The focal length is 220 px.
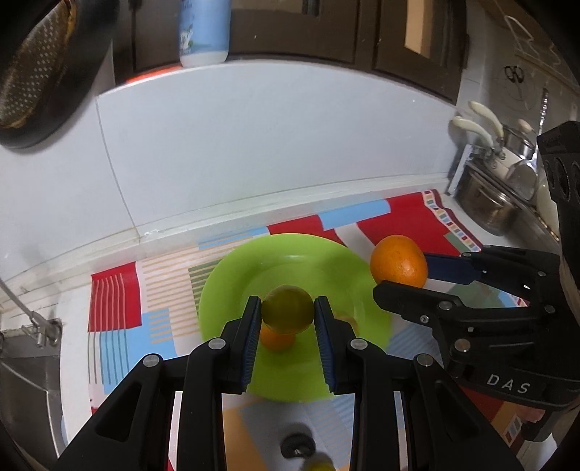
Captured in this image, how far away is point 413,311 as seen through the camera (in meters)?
0.095

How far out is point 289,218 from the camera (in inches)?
13.27

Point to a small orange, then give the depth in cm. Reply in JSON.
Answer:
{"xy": [277, 341], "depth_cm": 19.7}

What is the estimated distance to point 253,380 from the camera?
176mm

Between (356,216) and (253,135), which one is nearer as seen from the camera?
(253,135)

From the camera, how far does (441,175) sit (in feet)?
1.537

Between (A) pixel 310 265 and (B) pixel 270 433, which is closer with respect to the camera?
(B) pixel 270 433

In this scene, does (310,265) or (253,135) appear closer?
(253,135)

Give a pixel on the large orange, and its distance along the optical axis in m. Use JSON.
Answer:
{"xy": [399, 262], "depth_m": 0.113}

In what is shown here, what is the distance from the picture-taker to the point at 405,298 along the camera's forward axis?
10.1cm

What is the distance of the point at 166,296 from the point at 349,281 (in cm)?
23.3

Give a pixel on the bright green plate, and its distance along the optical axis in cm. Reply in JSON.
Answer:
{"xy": [254, 268], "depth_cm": 27.8}

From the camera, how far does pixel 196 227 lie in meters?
0.285

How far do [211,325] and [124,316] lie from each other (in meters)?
0.129

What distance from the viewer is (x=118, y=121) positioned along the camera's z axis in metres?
0.158

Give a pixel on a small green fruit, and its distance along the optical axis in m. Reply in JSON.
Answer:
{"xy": [287, 313], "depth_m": 0.109}

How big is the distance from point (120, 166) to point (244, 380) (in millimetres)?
258

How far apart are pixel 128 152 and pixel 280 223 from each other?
0.234 metres

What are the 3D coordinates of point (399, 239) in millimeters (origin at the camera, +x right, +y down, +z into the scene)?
(67, -4, 121)

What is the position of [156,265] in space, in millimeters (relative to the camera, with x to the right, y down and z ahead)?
(-180, 27, 269)

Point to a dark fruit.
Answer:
(297,444)

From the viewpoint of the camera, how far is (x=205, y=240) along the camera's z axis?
0.298 m
